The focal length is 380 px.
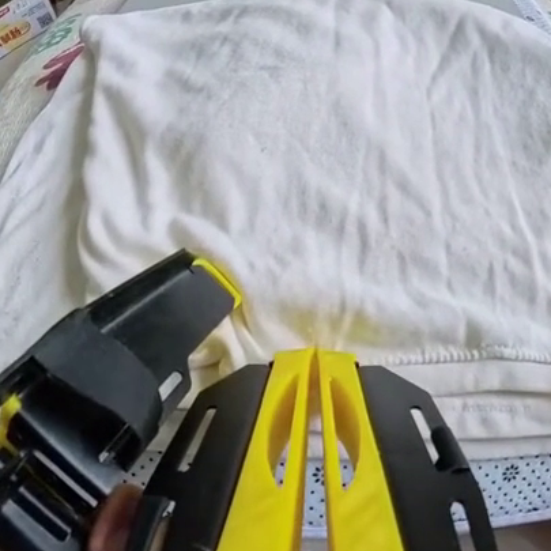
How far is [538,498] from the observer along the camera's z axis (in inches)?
6.93

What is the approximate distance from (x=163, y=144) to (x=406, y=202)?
16.3cm

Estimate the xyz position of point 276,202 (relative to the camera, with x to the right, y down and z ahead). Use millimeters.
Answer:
(0, -45, 236)

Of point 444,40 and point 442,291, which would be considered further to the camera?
point 444,40

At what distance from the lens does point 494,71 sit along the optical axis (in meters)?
0.265

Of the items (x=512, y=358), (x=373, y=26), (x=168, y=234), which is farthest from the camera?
(x=373, y=26)

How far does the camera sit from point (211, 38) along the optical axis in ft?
0.997

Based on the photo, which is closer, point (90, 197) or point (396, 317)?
point (396, 317)

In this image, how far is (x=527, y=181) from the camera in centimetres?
23.6

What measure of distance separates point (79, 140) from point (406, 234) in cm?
25.6

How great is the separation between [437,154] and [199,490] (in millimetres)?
254

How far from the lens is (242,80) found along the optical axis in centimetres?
26.8

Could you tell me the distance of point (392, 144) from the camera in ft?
0.819

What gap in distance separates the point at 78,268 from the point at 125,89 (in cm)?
15.2

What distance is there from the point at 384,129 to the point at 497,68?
12.7cm

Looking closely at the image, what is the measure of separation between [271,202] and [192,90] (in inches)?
4.58

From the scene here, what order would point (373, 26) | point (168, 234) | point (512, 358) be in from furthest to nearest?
1. point (373, 26)
2. point (168, 234)
3. point (512, 358)

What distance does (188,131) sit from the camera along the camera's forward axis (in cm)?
25.6

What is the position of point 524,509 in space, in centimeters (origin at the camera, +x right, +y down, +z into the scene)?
(15.7, 14.0, 17.6)

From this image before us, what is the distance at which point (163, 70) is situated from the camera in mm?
297

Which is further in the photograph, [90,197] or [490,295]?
[90,197]

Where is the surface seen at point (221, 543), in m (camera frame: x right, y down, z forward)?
(-0.011, 0.047, 0.058)

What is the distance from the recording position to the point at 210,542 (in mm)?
58
